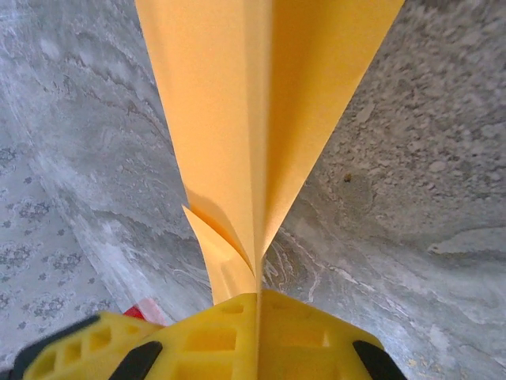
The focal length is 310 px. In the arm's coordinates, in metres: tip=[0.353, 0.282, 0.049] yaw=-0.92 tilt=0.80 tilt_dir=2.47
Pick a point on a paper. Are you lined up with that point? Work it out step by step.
Paper: pixel (261, 119)
Going straight down, the gripper lands at: (319, 250)
Offset right in the image ≈ -0.021 m
Offset up in the image ≈ 0.047 m
Image right, in the arm's axes = (cos(yaw), sin(yaw)) = (cos(-0.92), sin(-0.92)) = (0.606, -0.796)
Image up, in the arm's axes = (-sin(yaw), cos(yaw)) = (0.796, 0.606)
Move = offset right × image right + offset up × image up = -0.021 × (0.606, -0.796) + 0.047 × (0.796, 0.606) = (0.025, 0.045) m
Goal = tip + move = (0.353, 0.282) + (0.025, 0.045) = (0.378, 0.327) m
Length of the move = √(0.025² + 0.045²) = 0.051 m
Lined up (within 0.02 m)? 0.051 ≥ 0.02, so no
